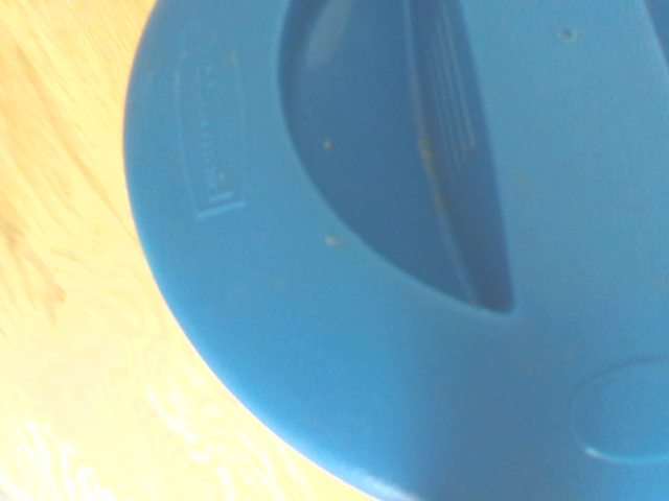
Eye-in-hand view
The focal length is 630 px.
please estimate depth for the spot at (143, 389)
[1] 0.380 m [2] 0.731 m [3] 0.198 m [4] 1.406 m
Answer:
1
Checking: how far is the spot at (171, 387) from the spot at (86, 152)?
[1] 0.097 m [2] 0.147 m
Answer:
2
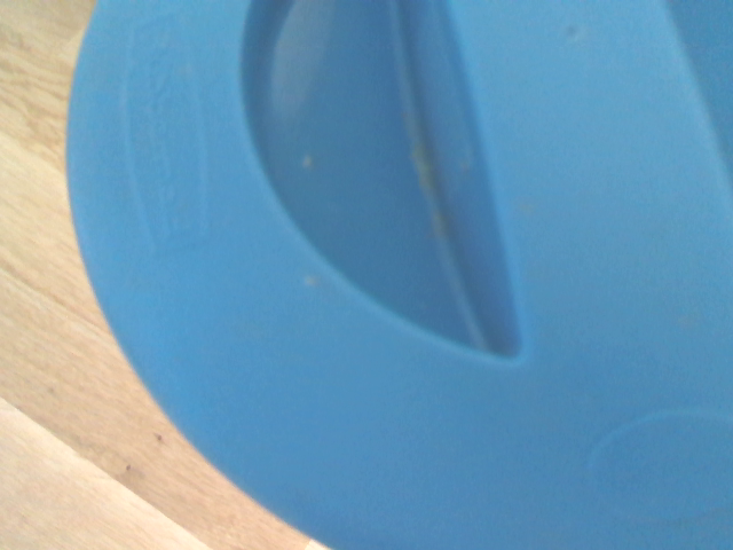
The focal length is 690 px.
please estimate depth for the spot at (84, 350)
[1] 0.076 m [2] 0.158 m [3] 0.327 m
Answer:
3
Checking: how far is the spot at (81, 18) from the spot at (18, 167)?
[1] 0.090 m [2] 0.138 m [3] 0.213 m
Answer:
1
